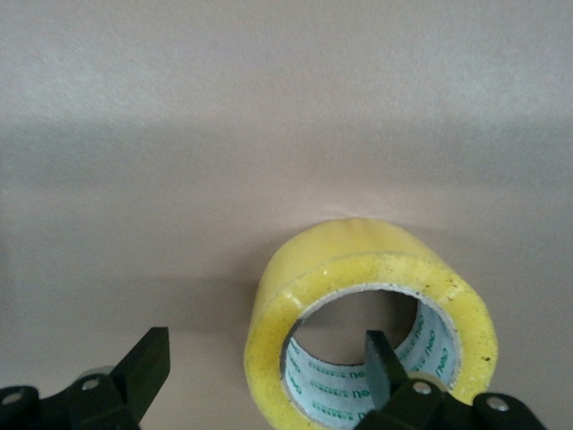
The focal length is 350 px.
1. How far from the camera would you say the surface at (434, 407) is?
about 9.8 cm
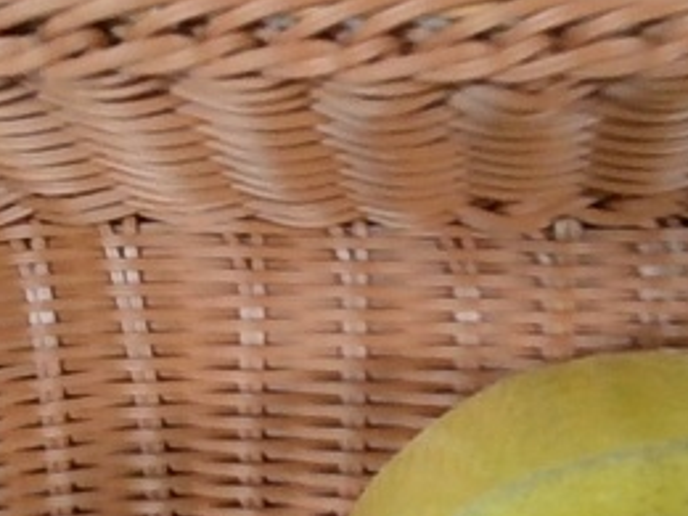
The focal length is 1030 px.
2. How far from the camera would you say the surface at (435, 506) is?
about 13.2 cm
